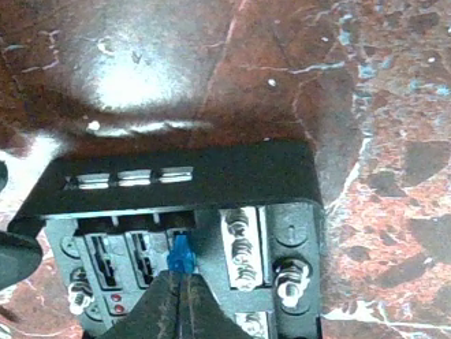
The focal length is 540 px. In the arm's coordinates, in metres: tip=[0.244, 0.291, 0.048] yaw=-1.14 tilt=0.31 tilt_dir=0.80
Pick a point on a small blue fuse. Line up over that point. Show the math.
Small blue fuse: at (181, 254)
Going straight down, the gripper lands at: (168, 259)
Error right in the image ≈ 0.004 m
Error up in the image ≈ 0.005 m
Image right, in the arm's axes = (cos(yaw), sin(yaw)) = (cos(-1.14), sin(-1.14)) = (0.418, -0.909)
Image up, in the arm's axes = (-sin(yaw), cos(yaw)) = (0.909, 0.418)
Move = error right × image right + error up × image up = 0.004 × (0.418, -0.909) + 0.005 × (0.909, 0.418) = (0.006, -0.002) m
Goal = tip + move = (0.244, 0.291) + (0.006, -0.002) = (0.250, 0.289) m
Distance to move = √(0.006² + (-0.002)²) = 0.006 m
Lined up already (within 0.02 m)? 0.006 < 0.02, so yes
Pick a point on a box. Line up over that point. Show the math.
Box: at (194, 197)
Going straight down, the gripper lands at: (168, 259)
Error right in the image ≈ 0.007 m
Error up in the image ≈ 0.023 m
Image right, in the arm's axes = (cos(yaw), sin(yaw)) = (cos(-1.14), sin(-1.14)) = (0.418, -0.909)
Image up, in the arm's axes = (-sin(yaw), cos(yaw)) = (0.909, 0.418)
Move = error right × image right + error up × image up = 0.007 × (0.418, -0.909) + 0.023 × (0.909, 0.418) = (0.024, 0.003) m
Goal = tip + move = (0.244, 0.291) + (0.024, 0.003) = (0.268, 0.294) m
Distance to move = √(0.024² + 0.003²) = 0.024 m
Lined up already (within 0.02 m)? 0.024 ≥ 0.02, so no
